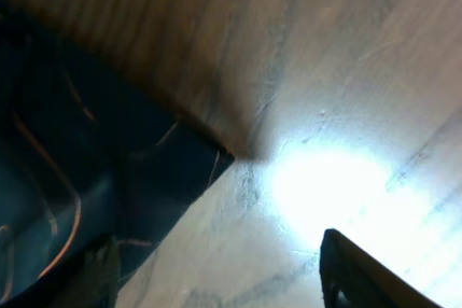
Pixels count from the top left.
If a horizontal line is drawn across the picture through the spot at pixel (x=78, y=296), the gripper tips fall above it.
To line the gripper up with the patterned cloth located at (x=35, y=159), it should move 0.06 m left and 0.02 m up.
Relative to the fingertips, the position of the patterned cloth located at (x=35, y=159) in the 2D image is higher.
